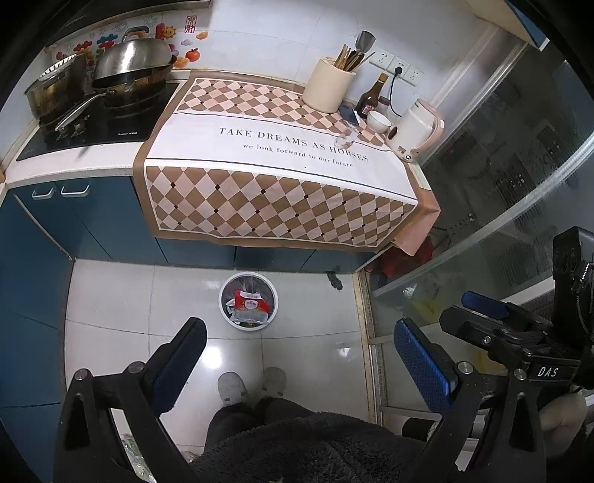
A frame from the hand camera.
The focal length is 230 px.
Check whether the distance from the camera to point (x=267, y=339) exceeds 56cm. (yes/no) Yes.
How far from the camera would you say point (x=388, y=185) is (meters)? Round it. About 0.67m.
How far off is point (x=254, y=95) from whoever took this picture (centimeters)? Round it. Close to 68cm.
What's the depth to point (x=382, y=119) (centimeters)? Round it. Maybe 80cm.
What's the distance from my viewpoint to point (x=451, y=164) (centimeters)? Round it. 78cm.
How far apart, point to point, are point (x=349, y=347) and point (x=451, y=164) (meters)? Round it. Estimated: 1.09m.
